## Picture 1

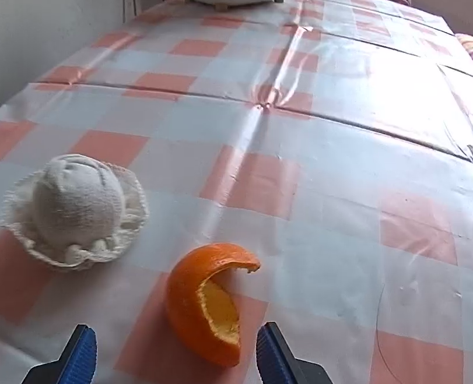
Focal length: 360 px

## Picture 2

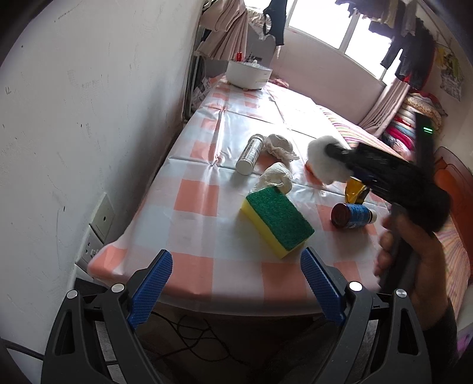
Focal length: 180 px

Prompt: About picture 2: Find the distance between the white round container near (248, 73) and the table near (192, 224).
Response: 67.1 centimetres

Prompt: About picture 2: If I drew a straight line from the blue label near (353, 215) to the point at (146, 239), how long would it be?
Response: 29.6 centimetres

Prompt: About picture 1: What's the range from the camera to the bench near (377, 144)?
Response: 26.9 centimetres

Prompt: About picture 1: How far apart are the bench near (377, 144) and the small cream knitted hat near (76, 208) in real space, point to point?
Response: 22.3 centimetres

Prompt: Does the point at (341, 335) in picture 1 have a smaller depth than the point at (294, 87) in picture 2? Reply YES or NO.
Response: YES

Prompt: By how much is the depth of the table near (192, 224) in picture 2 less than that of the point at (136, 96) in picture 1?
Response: 10.0 centimetres

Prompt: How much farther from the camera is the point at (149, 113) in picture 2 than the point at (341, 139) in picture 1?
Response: 22.5 centimetres

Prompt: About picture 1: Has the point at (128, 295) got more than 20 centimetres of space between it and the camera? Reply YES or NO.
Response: NO

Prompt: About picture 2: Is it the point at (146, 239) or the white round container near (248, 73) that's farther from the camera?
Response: the white round container near (248, 73)

